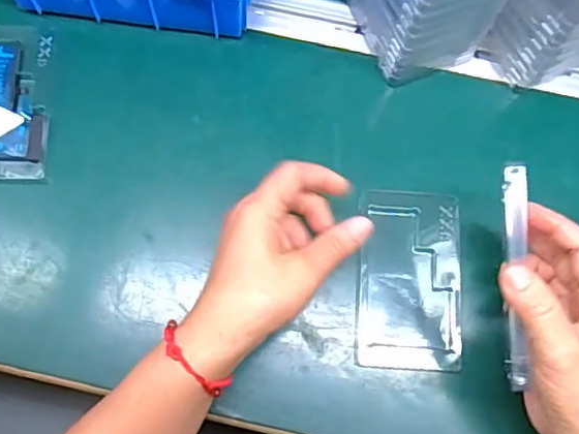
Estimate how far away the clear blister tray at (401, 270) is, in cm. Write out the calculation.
Opposite edges: (413, 192), (405, 370)
Physical size: about 13.0 cm
Apparent size = sqrt((413 - 405)^2 + (370 - 192)^2) = 178 px
Focal length: about 590 px
Distance = focal length * physical size / apparent size = 590 * 13.0 / 178 = 43.1 cm
